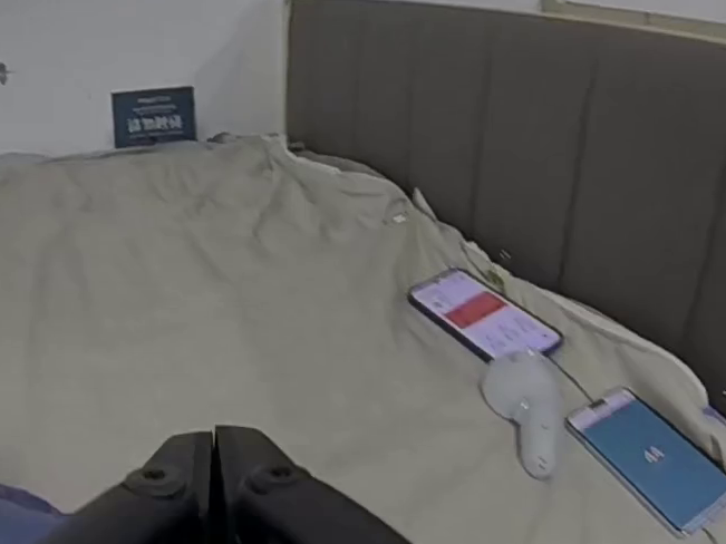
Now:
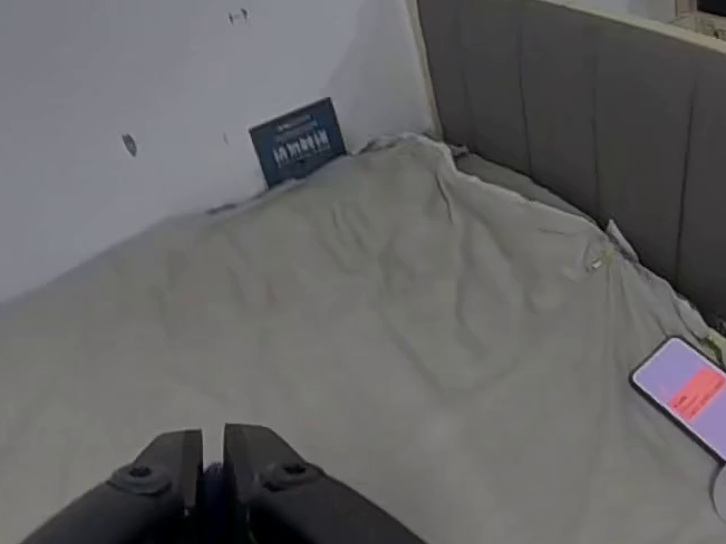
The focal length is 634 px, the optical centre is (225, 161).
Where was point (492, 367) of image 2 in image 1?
[274, 268]
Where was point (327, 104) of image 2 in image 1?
[188, 92]
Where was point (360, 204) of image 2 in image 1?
[193, 165]
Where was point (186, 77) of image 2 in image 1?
[69, 27]
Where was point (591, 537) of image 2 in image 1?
[344, 397]
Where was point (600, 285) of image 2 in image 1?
[394, 231]
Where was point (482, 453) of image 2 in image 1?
[247, 321]
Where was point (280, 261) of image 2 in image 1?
[105, 188]
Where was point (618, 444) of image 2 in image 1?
[385, 334]
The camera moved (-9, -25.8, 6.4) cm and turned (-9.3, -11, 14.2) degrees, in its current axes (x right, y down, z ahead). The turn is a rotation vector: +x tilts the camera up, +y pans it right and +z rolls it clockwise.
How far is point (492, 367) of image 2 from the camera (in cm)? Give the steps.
Match in image 1: (274, 268)
Lens distortion: too large to triangulate
Estimated depth ≈ 64.9 cm
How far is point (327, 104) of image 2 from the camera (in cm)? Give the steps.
Match in image 1: (188, 92)
Lens distortion: small
With the camera's turn undone = (188, 92) rotated by (9.3, 11, -14.2) degrees = (280, -18)
Parallax in y = -18 - 104 = -122 px
Pixels from centre = -18 - 161 = -179 px
Depth = (focal length * move down - pixels from centre * move ahead) / parallax = (634 * (-25.8) - (-179) * 6.4) / (-122) = (-16357.2 - (-1145.6)) / (-122) = -15211.6 / (-122) = 124.7 cm
